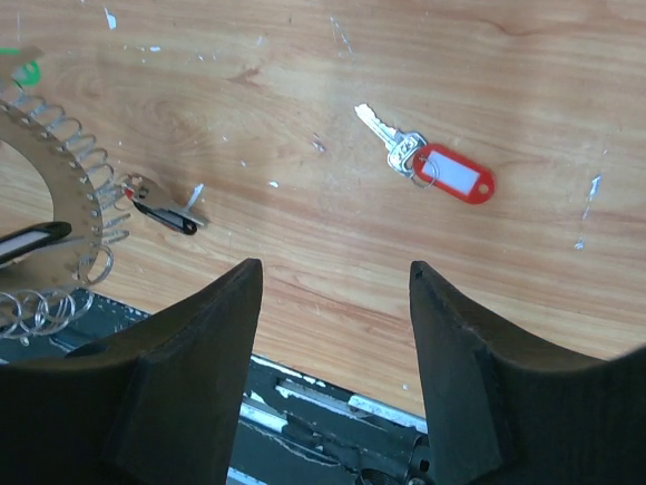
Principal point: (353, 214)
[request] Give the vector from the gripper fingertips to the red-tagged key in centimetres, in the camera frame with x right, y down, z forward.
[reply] (5.6, -4.7, 9.9)
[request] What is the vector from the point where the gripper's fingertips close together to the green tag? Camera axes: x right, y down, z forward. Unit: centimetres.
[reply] (-24.7, -12.9, 18.8)
